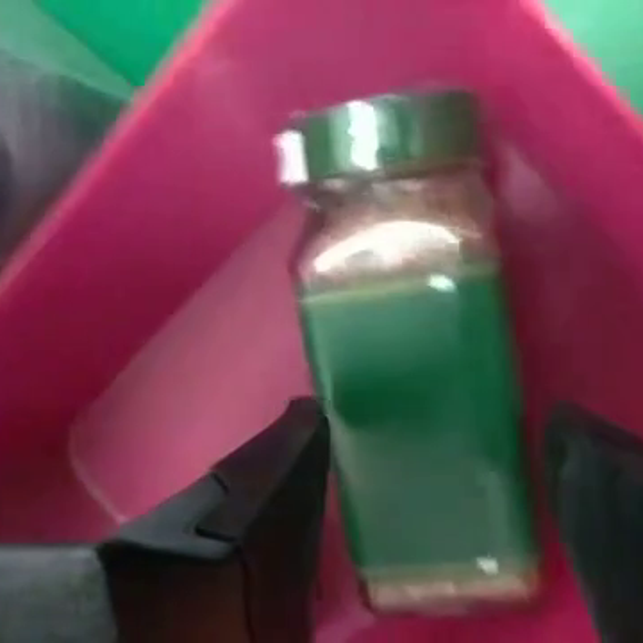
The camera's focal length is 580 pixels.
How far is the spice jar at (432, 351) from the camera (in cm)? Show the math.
Real size ~ 3.7 cm
Opposite edges: (313, 370), (510, 339)
Apparent size = sqrt((510 - 313)**2 + (370 - 339)**2) = 199 px
Depth = focal length * real size / apparent size = 580 * 3.7 / 199 = 10.8 cm
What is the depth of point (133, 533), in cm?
6.0
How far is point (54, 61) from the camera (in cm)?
12.9
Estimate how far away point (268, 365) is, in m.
0.167
